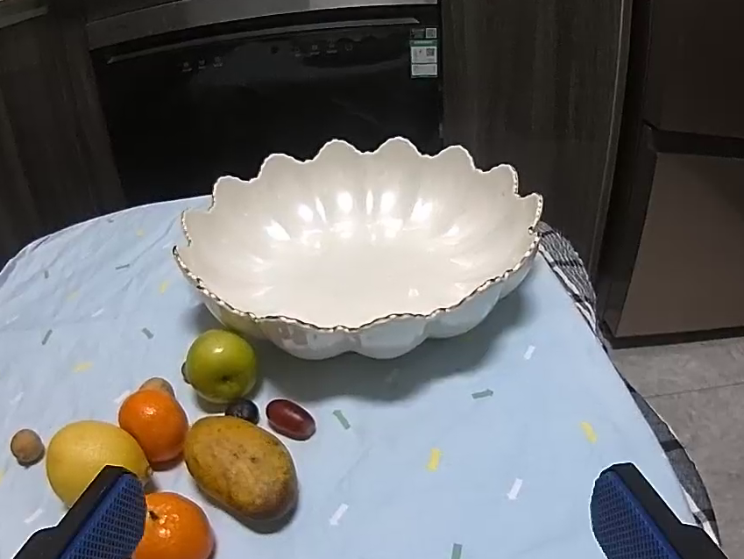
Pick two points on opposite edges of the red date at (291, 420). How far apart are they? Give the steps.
Real span ≈ 3.3 cm
Edges: (266, 408), (314, 431)
Span in the image = √((314 − 266)² + (431 − 408)²) = 53 px
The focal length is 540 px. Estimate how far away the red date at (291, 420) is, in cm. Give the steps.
Distance from the camera = focal length × real span / span in the image = 540 × 3.3 / 53 = 33.6 cm
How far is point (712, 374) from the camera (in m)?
0.98
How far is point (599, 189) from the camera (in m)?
0.96
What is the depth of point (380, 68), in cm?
82.1
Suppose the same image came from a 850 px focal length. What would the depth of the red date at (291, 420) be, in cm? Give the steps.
Distance from the camera = focal length × real span / span in the image = 850 × 3.3 / 53 = 52.9 cm
